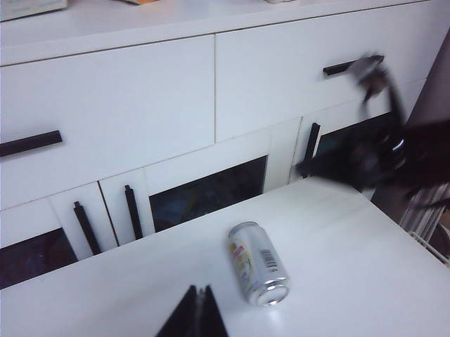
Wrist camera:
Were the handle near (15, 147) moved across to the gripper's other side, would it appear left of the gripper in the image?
no

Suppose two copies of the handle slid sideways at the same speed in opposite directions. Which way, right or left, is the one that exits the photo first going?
left

